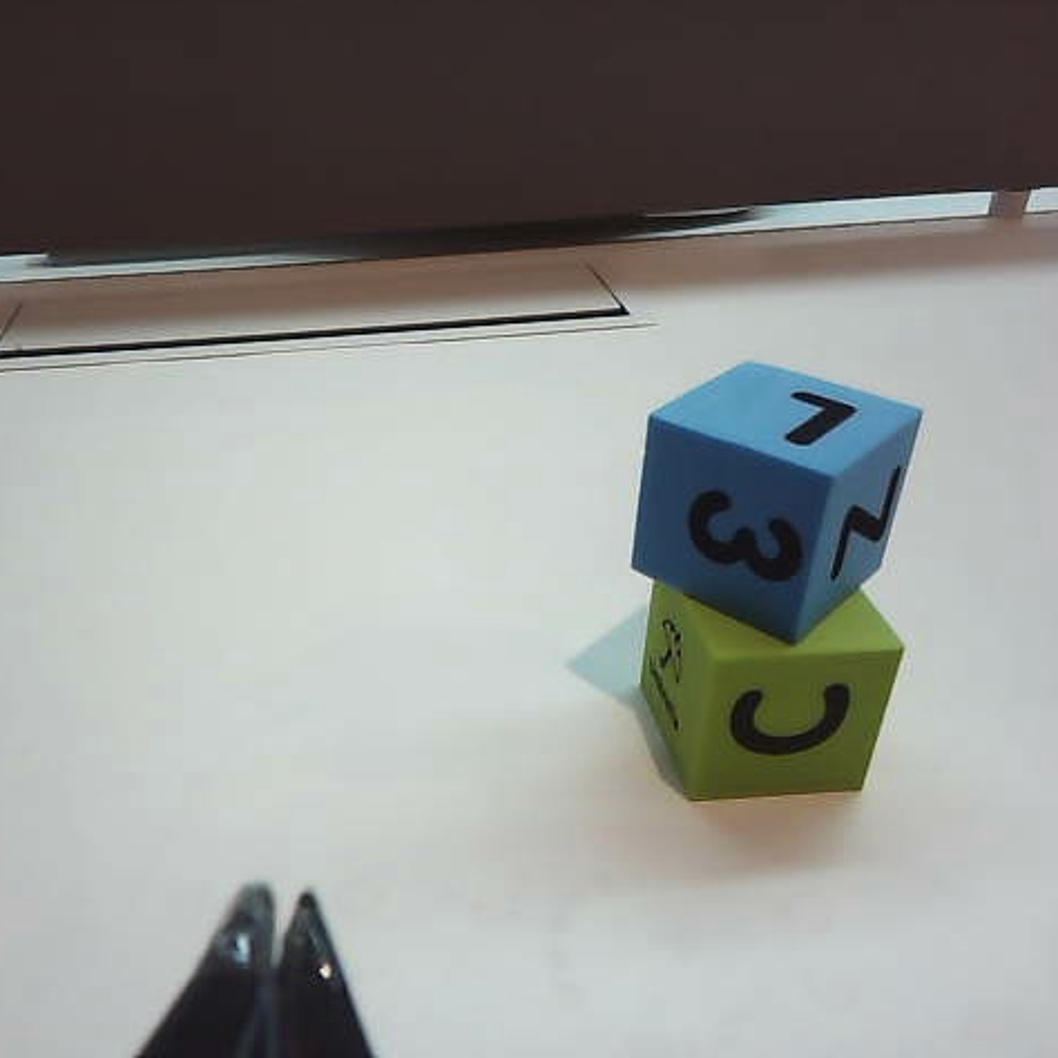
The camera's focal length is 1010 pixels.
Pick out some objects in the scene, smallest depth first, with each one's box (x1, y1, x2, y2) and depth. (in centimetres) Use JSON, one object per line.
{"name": "blue cube", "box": [632, 362, 922, 641], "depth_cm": 25.0}
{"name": "green cube", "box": [641, 583, 902, 799], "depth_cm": 26.9}

